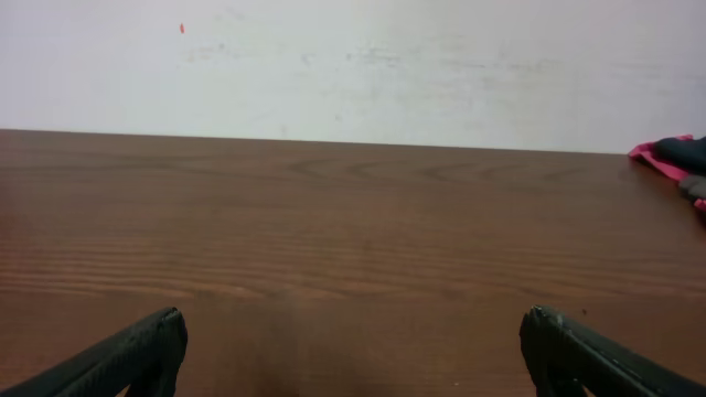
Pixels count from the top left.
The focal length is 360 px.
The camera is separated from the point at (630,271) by 0.377 m.
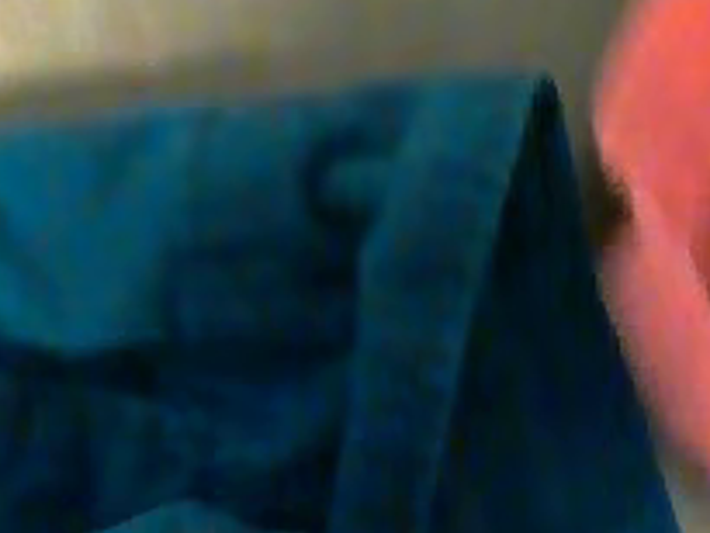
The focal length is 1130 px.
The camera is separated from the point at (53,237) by 0.147 m.
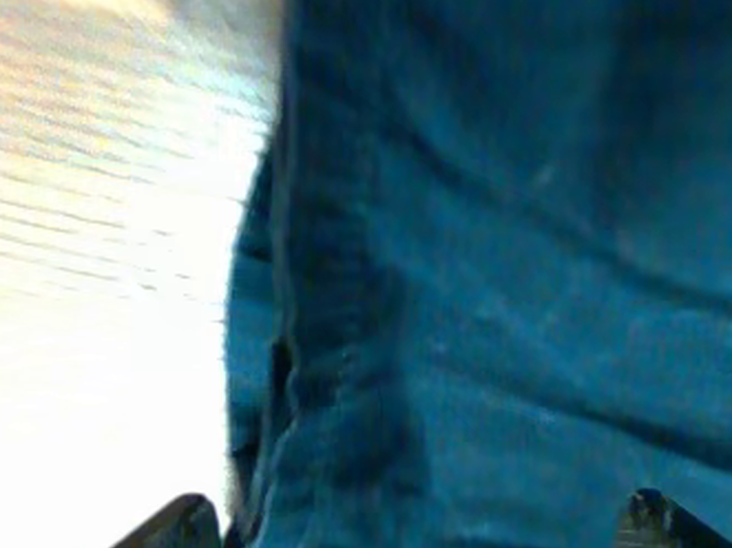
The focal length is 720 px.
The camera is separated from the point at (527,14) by 0.106 m.
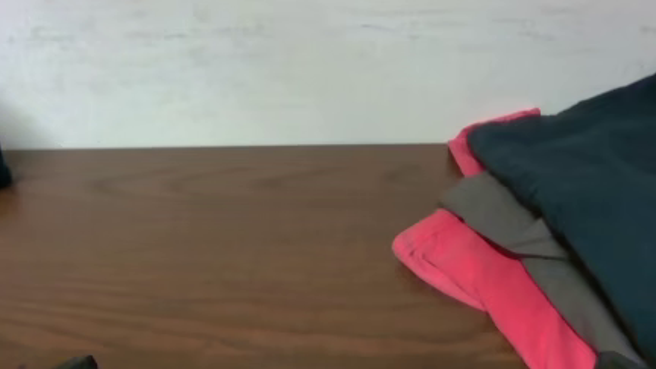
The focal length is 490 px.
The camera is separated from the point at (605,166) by 0.391 m.
